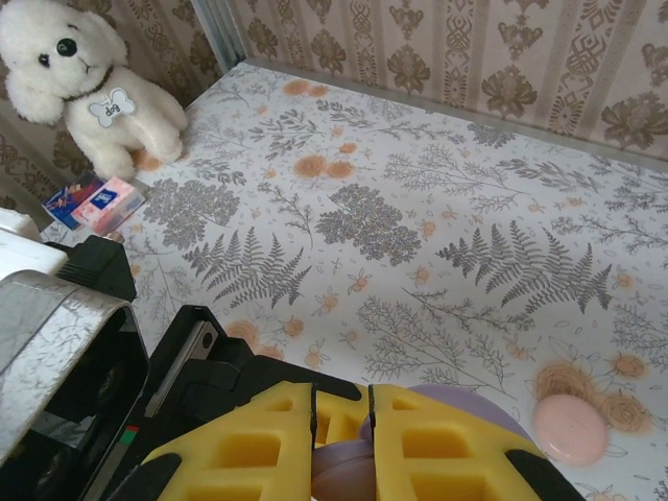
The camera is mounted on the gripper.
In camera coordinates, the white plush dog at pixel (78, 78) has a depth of 0.479 meters.
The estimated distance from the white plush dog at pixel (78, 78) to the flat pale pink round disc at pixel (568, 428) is 0.609 meters.
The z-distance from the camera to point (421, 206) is 0.456 meters.
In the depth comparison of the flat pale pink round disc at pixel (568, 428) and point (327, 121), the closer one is the flat pale pink round disc at pixel (568, 428).
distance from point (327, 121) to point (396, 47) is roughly 0.136 meters
